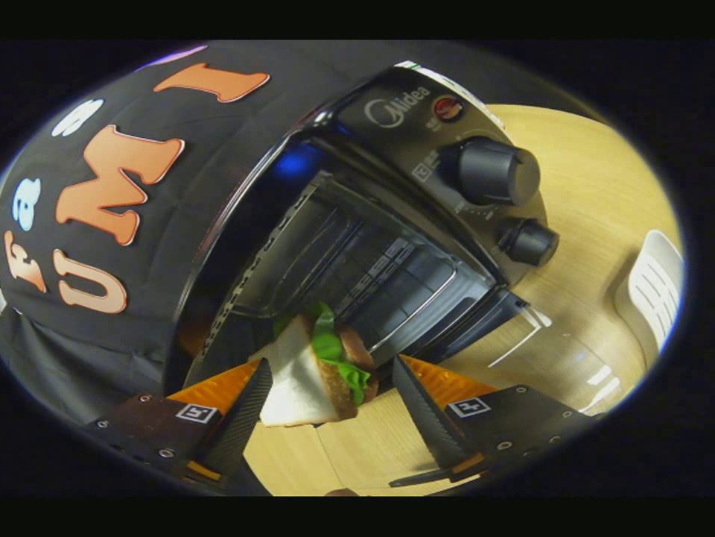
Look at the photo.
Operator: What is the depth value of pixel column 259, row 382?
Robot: approx. 4.5 in
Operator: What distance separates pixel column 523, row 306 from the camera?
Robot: approx. 6.0 in
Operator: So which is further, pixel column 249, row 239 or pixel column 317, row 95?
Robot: pixel column 317, row 95
